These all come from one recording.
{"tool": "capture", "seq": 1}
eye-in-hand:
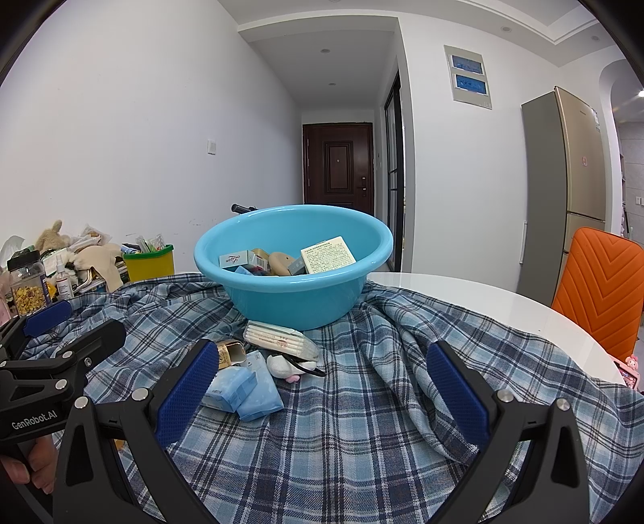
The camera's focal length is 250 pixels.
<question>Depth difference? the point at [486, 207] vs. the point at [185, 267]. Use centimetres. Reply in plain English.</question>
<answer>The front-to-back separation from the point at [185, 267] back to the point at [486, 207] is 23.0 cm.</answer>
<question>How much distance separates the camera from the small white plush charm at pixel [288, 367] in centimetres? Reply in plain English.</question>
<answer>The small white plush charm at pixel [288, 367] appears at a camera distance of 22.9 cm.</answer>
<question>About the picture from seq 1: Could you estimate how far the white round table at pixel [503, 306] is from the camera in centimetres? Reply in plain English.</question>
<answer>Relative to the camera, the white round table at pixel [503, 306] sits at a depth of 39.0 cm.</answer>
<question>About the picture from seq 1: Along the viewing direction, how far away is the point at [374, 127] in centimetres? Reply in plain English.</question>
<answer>The range from the camera to the point at [374, 127] is 355.0 cm.</answer>
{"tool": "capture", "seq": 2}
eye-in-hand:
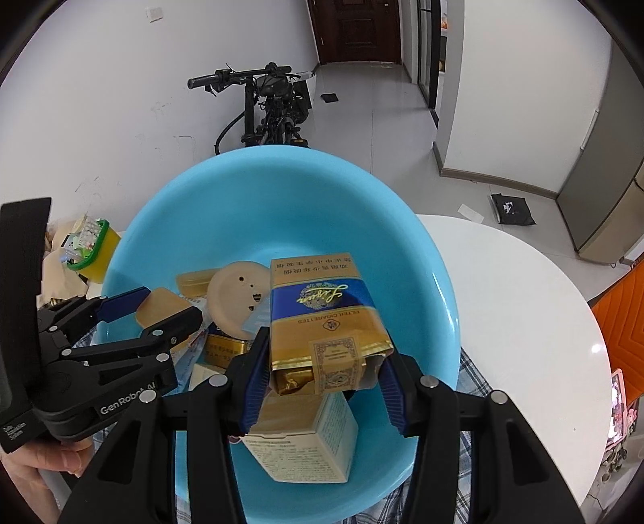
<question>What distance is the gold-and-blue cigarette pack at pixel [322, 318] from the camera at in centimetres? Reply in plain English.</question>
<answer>Looking through the camera, the gold-and-blue cigarette pack at pixel [322, 318] is about 10.8 cm away.</answer>
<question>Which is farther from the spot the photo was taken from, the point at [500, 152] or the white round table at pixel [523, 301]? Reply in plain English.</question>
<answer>Of the point at [500, 152] and the white round table at pixel [523, 301], the one sitting further away is the point at [500, 152].</answer>
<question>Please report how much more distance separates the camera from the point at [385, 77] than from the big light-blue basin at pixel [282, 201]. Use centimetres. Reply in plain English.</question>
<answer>Behind the big light-blue basin at pixel [282, 201], at a greater camera distance, sits the point at [385, 77], by 206.4 cm.</answer>
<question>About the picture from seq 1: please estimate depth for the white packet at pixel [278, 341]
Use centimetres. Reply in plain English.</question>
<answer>The camera depth at the white packet at pixel [278, 341] is 25.2 cm.</answer>
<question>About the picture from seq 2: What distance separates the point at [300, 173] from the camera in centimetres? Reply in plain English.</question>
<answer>The depth of the point at [300, 173] is 18.0 cm.</answer>
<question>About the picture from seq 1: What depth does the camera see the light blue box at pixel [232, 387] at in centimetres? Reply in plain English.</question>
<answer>The light blue box at pixel [232, 387] is at a depth of 18.4 cm.</answer>
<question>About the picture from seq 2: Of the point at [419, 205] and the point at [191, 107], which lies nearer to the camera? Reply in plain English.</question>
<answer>Measured from the camera, the closer of the point at [419, 205] and the point at [191, 107] is the point at [191, 107].</answer>
